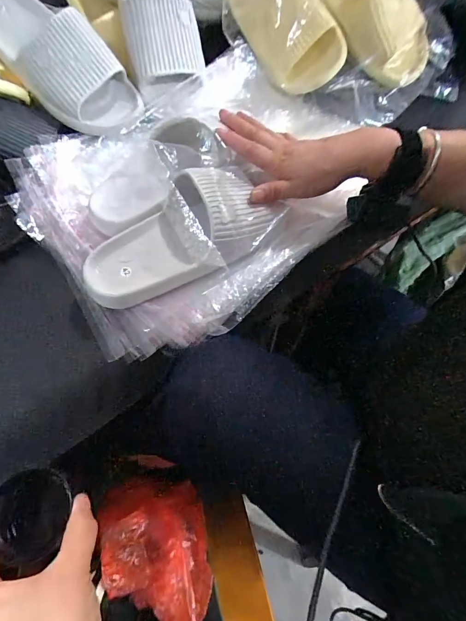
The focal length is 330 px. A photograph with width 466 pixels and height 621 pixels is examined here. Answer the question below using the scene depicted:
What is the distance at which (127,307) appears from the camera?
363 millimetres

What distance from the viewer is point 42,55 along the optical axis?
1.348 feet

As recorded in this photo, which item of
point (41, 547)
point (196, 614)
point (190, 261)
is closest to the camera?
point (41, 547)

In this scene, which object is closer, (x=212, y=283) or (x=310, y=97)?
(x=212, y=283)

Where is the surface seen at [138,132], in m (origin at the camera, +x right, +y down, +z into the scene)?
(-0.130, -0.240, 0.453)

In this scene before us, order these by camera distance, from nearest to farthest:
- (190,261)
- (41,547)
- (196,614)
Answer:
1. (41,547)
2. (190,261)
3. (196,614)

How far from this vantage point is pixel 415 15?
1.652ft

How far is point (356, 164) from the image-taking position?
38.7cm

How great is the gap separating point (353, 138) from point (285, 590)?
108.5 centimetres

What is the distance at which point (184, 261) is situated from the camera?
1.227 feet

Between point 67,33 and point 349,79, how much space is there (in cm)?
38.5

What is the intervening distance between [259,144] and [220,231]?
0.405 feet

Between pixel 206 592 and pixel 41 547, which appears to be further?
pixel 206 592

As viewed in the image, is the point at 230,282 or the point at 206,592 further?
the point at 206,592

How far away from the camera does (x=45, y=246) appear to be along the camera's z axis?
403 millimetres

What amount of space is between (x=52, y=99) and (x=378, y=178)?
426 mm

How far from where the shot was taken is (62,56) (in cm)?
41.9

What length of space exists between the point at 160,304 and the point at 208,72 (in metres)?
0.37

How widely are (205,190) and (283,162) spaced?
0.10m

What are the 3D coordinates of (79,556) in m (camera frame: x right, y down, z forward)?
(-0.099, 0.158, 0.196)

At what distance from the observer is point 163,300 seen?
0.36 m

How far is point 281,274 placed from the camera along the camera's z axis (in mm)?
399

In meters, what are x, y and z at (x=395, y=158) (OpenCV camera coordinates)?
(0.174, -0.164, 0.381)
